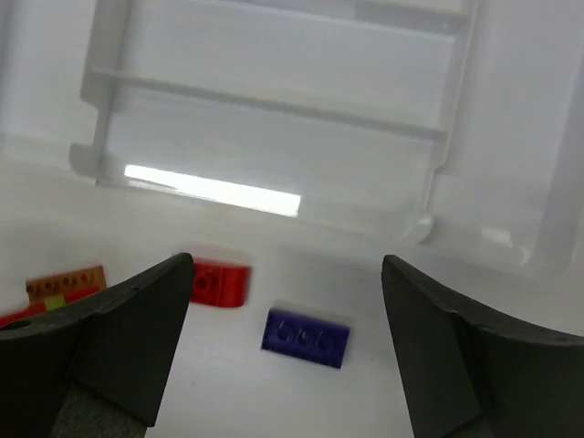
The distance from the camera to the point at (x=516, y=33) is 263 mm.
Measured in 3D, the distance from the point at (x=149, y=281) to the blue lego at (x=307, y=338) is 189 mm.
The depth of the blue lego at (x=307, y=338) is 275 mm.
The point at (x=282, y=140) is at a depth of 278 mm.
